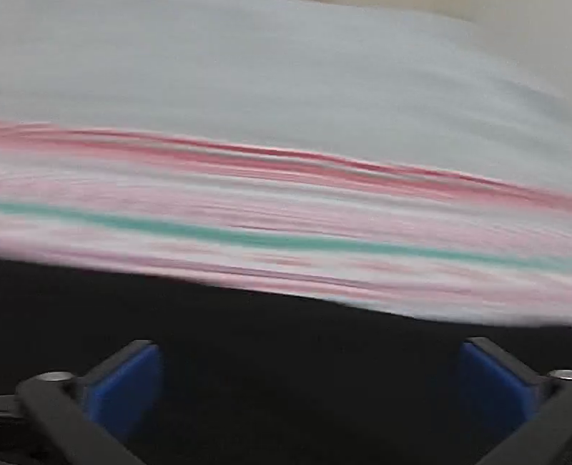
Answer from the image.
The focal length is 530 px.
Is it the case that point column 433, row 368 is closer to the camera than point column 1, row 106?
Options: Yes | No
Yes
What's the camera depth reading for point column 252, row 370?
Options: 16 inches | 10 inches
10 inches
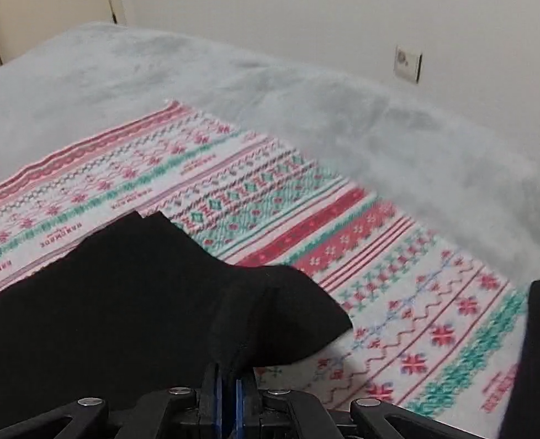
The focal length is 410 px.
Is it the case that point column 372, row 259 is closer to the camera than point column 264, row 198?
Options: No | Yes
Yes
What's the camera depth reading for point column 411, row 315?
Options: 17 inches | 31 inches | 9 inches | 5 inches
9 inches
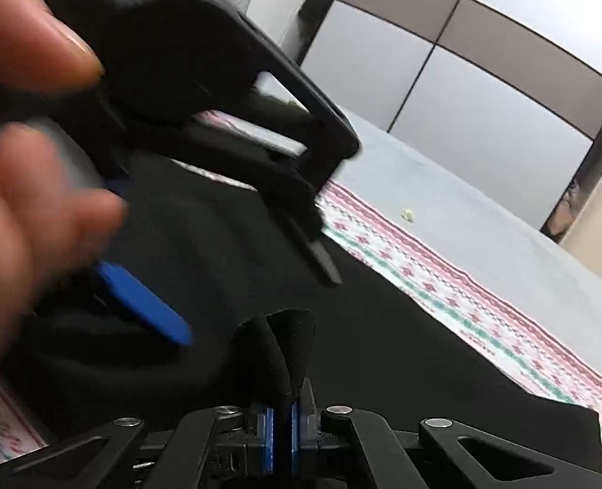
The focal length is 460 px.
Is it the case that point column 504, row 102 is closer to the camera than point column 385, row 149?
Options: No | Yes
No
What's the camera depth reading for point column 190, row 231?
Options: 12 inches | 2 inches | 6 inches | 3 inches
12 inches
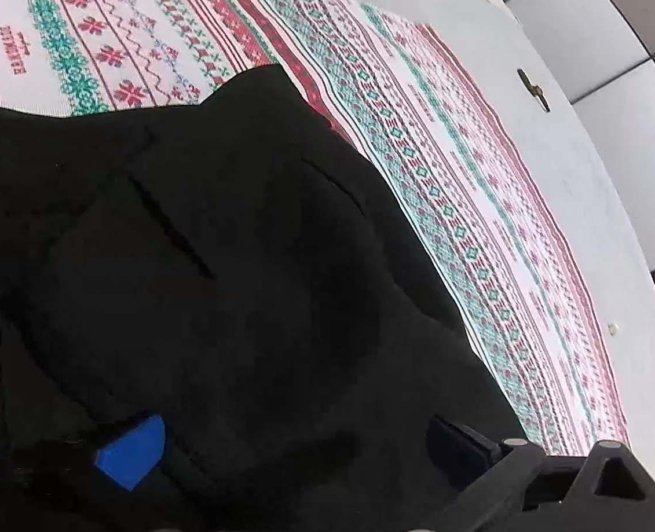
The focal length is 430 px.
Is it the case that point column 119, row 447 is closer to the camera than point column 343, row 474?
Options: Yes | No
Yes
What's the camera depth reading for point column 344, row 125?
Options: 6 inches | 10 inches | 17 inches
10 inches
